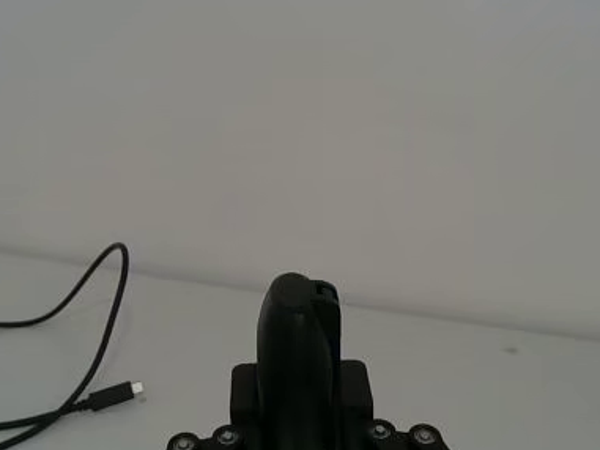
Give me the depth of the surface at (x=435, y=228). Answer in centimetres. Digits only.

50.8

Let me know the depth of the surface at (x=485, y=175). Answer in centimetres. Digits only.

48.4

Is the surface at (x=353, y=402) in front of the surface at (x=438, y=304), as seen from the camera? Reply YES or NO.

YES

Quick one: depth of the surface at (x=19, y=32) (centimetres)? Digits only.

48.9

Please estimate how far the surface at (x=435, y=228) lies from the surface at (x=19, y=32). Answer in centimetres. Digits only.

36.8

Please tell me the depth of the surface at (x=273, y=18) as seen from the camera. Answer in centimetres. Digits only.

45.7

